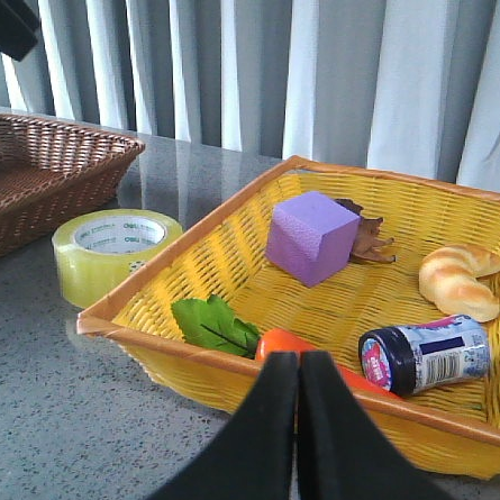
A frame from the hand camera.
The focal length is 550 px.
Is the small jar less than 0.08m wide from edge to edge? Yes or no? Yes
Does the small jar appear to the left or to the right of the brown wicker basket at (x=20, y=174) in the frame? Right
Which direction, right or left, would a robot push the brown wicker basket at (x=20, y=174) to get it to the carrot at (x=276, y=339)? Right
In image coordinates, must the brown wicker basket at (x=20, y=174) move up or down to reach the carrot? Down
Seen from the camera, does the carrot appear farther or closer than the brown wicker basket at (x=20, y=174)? Closer
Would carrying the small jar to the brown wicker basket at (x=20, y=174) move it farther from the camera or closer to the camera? Farther
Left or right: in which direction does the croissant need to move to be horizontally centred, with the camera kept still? Left
